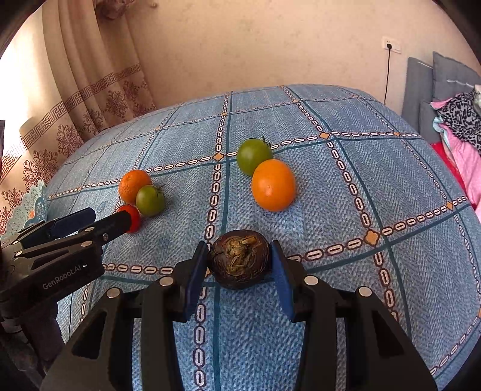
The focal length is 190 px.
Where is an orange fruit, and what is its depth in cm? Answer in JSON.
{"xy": [273, 183], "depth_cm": 13.1}
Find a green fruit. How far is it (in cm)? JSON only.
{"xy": [254, 151], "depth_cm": 15.9}
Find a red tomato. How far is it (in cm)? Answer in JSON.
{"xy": [134, 219], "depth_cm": 15.4}
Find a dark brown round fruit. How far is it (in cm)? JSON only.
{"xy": [239, 260], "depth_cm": 10.0}
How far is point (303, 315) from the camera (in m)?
0.060
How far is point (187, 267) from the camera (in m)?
0.085
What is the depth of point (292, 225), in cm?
13.4
